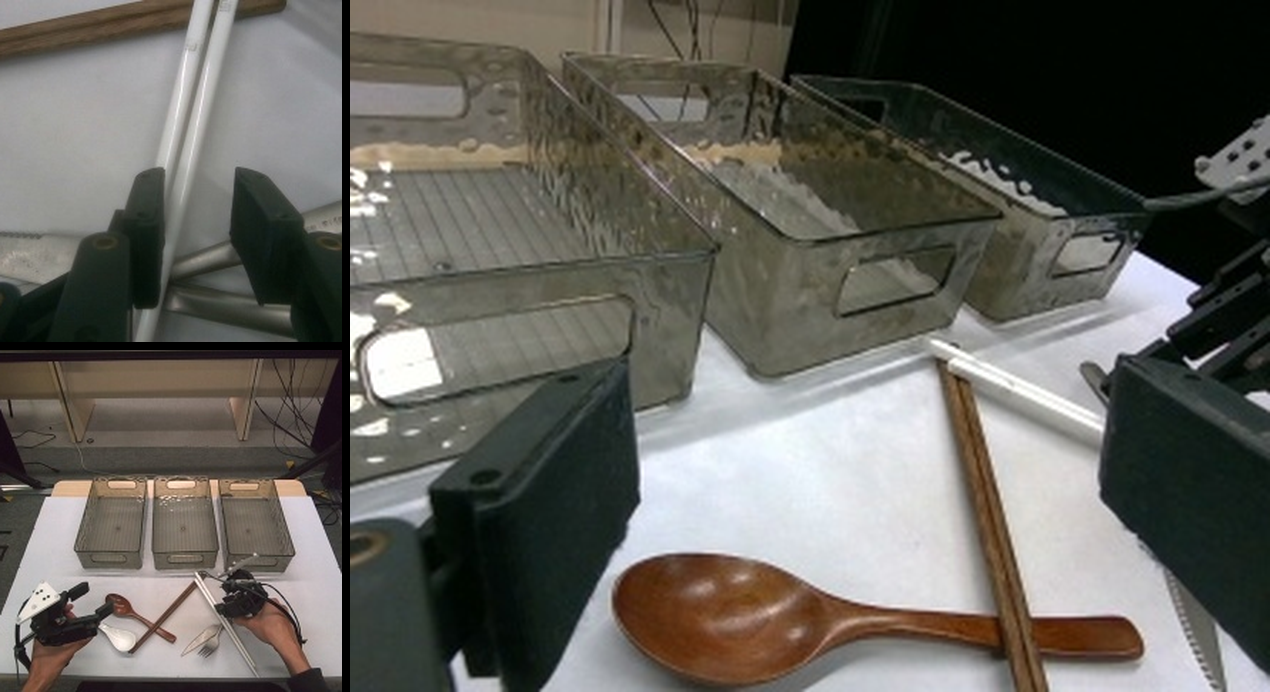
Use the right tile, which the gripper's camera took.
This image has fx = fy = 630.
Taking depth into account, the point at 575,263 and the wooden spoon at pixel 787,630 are 0.133m apart.
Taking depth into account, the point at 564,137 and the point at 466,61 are 0.085m apart.
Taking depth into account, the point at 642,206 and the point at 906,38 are 0.931m apart.
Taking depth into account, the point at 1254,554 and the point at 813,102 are 0.450m apart.
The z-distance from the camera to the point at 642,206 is 0.291m.
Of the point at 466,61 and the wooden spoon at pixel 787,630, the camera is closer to the wooden spoon at pixel 787,630.
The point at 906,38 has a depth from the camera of 1.063m.
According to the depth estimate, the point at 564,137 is 0.361m from the camera.
